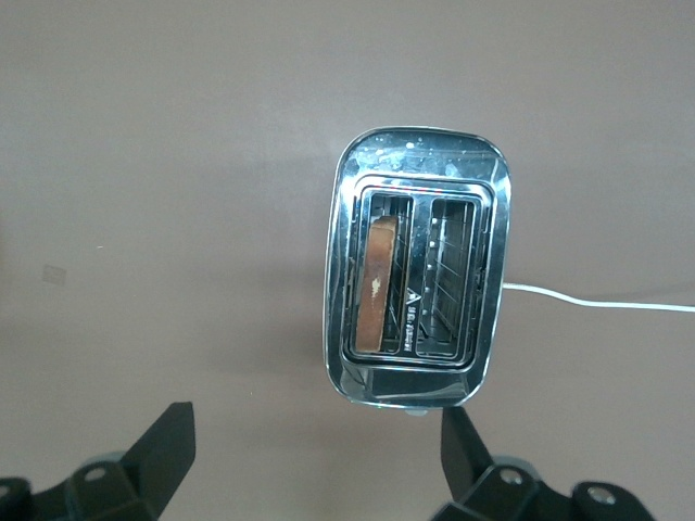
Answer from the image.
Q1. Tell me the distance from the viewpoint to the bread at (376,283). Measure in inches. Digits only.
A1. 12.2

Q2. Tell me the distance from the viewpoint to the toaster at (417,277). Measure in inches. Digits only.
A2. 14.4

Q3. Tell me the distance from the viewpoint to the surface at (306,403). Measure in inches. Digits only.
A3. 22.7

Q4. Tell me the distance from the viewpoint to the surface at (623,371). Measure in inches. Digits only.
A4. 22.3

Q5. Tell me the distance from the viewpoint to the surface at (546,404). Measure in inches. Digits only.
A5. 22.6

